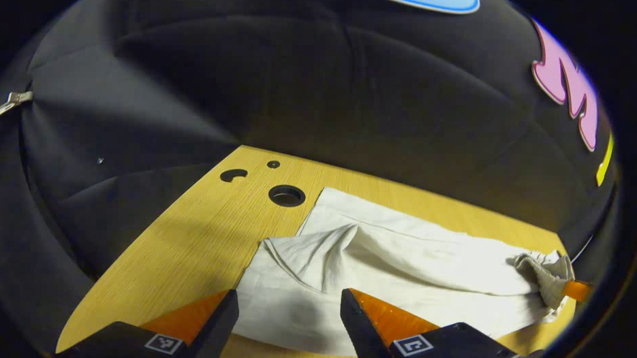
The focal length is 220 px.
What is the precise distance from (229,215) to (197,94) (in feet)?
0.842

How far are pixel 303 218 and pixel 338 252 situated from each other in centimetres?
8.3

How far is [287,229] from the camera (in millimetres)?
254

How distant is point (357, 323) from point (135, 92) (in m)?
0.491

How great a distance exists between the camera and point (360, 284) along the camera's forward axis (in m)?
0.193

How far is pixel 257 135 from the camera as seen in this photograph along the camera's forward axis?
15.32 inches

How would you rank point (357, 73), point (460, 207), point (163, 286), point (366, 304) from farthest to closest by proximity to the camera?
point (460, 207)
point (357, 73)
point (163, 286)
point (366, 304)

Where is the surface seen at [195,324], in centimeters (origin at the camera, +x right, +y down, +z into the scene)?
(-6.0, 8.3, 7.3)

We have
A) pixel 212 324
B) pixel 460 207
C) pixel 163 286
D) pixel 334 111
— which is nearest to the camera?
pixel 212 324

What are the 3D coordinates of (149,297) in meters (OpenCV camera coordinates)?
(-0.151, 0.120, 0.124)

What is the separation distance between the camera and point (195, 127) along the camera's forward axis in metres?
0.369

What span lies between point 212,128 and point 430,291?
463mm

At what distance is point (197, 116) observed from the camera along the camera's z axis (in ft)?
1.160

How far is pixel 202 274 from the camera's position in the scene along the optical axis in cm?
16.9

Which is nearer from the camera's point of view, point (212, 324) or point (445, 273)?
point (212, 324)

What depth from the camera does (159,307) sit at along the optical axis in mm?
120

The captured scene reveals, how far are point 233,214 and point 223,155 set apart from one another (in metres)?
0.221

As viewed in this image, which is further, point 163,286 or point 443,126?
point 443,126

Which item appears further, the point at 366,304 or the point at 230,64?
the point at 230,64

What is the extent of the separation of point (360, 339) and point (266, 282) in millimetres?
120

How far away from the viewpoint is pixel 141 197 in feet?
1.185

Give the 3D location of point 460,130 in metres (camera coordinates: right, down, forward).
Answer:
(0.227, -0.092, 0.287)

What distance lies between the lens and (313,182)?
35.9 centimetres
